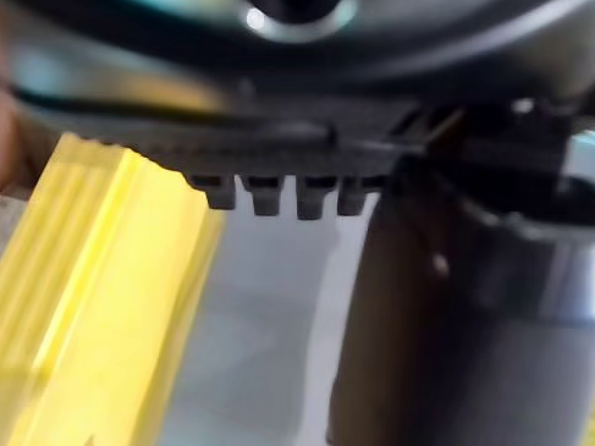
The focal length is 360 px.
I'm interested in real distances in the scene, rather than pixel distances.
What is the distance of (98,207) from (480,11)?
0.754 ft

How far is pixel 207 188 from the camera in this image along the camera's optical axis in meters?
0.104

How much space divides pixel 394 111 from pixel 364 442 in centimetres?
5.2

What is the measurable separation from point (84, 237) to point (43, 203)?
37 millimetres

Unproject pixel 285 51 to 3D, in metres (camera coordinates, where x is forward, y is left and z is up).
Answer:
(0.046, 0.001, 0.021)

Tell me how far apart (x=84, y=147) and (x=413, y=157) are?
0.239m

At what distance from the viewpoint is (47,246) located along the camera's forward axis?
21.4 centimetres

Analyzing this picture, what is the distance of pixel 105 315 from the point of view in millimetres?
243

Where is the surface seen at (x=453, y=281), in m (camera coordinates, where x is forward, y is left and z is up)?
(0.044, -0.019, -0.007)

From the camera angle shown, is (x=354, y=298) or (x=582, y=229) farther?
(x=354, y=298)

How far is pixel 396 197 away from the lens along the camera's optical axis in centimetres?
5.8

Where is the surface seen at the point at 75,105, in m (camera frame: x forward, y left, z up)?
(0.052, 0.031, 0.016)

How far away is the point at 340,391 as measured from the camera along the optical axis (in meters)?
0.068

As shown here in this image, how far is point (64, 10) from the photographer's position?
0.044 m

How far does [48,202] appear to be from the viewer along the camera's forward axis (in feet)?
0.737

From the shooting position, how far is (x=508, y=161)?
0.050m

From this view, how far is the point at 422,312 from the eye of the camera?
4.8 centimetres

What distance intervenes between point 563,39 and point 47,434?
262 millimetres

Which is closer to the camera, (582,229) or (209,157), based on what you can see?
(582,229)

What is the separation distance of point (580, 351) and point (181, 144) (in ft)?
0.207

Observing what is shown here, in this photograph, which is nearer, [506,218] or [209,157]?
[506,218]
